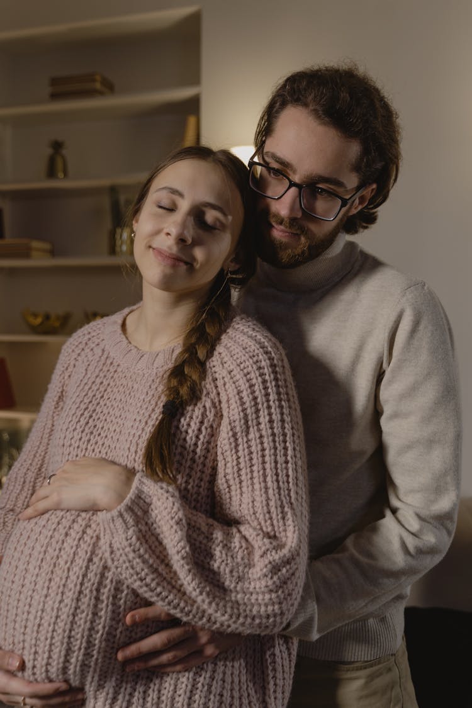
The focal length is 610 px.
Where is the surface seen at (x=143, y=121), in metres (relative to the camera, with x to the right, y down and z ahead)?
(-0.51, -1.28, 3.37)

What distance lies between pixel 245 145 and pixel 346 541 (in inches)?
92.0

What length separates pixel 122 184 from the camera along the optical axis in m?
3.24

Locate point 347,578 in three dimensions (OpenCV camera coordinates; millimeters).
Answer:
(190, 380, 1038)

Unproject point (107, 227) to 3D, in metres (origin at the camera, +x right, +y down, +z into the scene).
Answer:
(-0.72, -0.71, 3.45)

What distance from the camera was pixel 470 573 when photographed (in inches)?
85.0

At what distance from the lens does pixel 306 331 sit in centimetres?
117

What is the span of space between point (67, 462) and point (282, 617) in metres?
0.43

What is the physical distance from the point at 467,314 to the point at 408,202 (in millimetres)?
586

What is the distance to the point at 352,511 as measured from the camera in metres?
1.16

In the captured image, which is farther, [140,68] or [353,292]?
[140,68]

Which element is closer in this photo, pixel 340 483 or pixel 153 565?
pixel 153 565

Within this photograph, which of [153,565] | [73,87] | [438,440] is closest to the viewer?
[153,565]

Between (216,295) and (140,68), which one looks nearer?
(216,295)

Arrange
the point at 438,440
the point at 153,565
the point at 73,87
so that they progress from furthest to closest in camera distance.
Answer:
1. the point at 73,87
2. the point at 438,440
3. the point at 153,565

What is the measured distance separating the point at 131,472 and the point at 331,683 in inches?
22.5

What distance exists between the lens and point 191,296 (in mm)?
1131

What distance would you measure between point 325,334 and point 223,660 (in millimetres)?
584

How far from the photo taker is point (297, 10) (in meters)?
2.89

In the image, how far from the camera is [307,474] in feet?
3.50

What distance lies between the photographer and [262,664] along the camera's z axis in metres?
1.01

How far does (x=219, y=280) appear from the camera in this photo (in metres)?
1.17

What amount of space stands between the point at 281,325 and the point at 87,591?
591 millimetres
